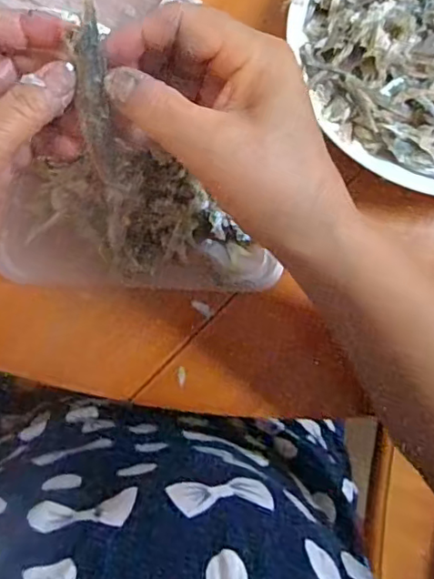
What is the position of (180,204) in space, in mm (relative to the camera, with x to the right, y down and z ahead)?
(-23, -54, 323)

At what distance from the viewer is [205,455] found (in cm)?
35.6

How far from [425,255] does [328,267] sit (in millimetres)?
145

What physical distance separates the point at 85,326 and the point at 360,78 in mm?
238

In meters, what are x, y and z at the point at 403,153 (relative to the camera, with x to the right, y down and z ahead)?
(0.116, -0.089, 0.340)

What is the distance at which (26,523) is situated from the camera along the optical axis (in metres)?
0.311

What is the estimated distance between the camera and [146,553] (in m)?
0.289

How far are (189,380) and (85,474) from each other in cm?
8.0

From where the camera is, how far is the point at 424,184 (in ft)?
1.124

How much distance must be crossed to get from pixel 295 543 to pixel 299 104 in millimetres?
207

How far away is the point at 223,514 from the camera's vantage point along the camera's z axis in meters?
0.297

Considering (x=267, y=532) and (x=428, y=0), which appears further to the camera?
(x=428, y=0)

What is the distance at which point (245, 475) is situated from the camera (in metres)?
0.328

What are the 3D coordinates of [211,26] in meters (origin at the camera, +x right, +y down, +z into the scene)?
(-0.002, -0.111, 0.210)

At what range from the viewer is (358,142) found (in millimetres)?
342

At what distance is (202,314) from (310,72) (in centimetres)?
17.0

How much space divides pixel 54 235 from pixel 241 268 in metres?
0.121

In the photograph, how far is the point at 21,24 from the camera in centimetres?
22.2

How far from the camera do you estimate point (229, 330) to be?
361 mm
